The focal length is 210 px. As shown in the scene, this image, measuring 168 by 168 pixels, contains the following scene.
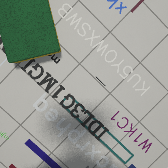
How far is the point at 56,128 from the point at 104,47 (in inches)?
4.90

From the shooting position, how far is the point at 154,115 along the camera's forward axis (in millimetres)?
291

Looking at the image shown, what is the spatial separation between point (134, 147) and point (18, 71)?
0.185 metres

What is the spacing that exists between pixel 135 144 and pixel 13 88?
0.180 metres

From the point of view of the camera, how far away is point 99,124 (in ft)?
0.941

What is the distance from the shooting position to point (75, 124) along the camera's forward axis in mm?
285

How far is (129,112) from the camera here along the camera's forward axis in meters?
0.288

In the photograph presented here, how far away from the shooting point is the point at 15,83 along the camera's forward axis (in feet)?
0.897

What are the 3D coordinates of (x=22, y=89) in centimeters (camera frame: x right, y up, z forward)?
(-8.0, -0.8, 27.5)

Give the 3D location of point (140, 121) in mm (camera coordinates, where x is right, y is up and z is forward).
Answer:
(76, -51, 290)

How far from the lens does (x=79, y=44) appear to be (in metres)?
0.274

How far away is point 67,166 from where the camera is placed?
0.290 metres

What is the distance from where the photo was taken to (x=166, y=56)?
0.283 meters

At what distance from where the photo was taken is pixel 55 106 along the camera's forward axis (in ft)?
0.919

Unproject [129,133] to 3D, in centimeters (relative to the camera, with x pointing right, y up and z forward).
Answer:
(6.2, -6.7, 29.1)
